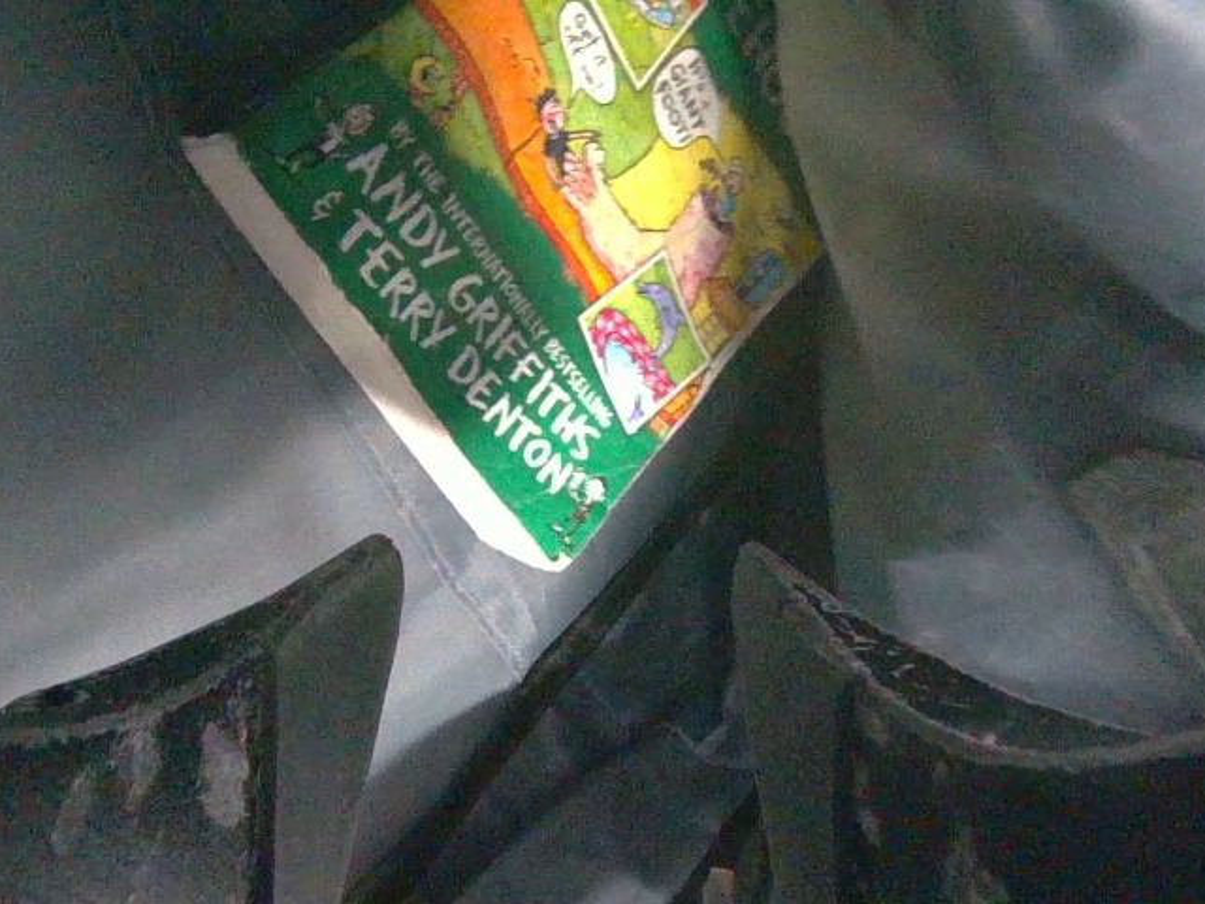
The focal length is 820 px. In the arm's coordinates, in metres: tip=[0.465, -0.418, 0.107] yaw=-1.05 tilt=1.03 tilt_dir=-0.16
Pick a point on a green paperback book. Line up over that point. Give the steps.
Green paperback book: at (537, 283)
Where the gripper would land: (359, 493)
Error right in the picture ≈ 0.037 m
Error up in the picture ≈ 0.050 m
Picture right, in the arm's axes = (cos(yaw), sin(yaw)) = (cos(-1.05), sin(-1.05)) = (0.498, -0.867)
Picture up, in the arm's axes = (-sin(yaw), cos(yaw)) = (0.867, 0.498)
Move = error right × picture right + error up × picture up = 0.037 × (0.498, -0.867) + 0.050 × (0.867, 0.498) = (0.062, -0.007) m
New position = tip + move = (0.465, -0.418) + (0.062, -0.007) = (0.527, -0.425) m
Distance to move = √(0.062² + (-0.007)²) = 0.062 m
Lined up before the move (within 0.02 m)? 0.062 ≥ 0.02, so no
